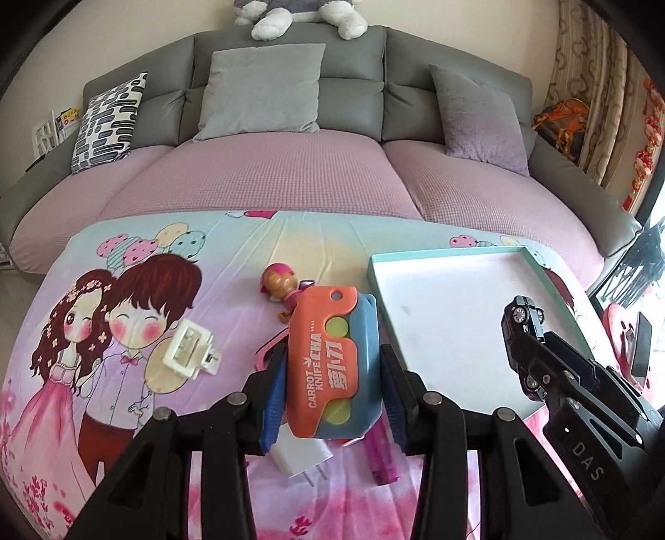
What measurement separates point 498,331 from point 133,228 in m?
0.582

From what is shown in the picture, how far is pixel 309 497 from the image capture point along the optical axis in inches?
6.02

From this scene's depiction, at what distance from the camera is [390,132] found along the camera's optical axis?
2.618 ft

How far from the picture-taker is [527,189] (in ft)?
2.003

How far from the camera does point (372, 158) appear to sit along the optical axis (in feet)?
1.967

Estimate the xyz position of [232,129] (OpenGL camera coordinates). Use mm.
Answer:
(-298, 472, -622)

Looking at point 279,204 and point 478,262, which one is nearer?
point 478,262

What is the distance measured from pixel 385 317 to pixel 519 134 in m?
0.999

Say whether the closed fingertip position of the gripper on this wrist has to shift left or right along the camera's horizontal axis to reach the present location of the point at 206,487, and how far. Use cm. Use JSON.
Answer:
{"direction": "left", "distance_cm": 2.9}

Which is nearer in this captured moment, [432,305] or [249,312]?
[249,312]

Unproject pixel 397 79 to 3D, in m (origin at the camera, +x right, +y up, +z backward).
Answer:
(0.252, 0.796, -0.720)

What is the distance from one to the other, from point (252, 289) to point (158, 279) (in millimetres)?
134

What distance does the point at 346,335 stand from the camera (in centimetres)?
11.1

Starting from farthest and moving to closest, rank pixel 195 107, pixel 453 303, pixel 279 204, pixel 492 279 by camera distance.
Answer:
1. pixel 195 107
2. pixel 279 204
3. pixel 492 279
4. pixel 453 303

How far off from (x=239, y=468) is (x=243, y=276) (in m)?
0.263

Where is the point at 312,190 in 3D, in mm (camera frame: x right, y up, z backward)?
(-35, 176, -448)

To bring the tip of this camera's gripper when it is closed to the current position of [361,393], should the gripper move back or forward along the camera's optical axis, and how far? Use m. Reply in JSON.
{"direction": "back", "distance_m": 0.033}

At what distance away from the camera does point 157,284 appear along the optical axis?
26.8 cm

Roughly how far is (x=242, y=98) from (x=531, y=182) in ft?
3.382

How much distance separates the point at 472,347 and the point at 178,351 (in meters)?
0.303

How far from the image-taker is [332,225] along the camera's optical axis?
0.370m

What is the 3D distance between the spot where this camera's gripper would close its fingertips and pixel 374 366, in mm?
33

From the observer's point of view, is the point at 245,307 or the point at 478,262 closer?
the point at 245,307

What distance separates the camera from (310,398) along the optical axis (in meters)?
0.098

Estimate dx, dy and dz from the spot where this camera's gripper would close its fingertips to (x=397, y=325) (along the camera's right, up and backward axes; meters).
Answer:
(0.071, -0.007, -0.134)

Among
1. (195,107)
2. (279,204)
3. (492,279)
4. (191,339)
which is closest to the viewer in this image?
(191,339)

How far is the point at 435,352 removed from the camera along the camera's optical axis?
245 mm
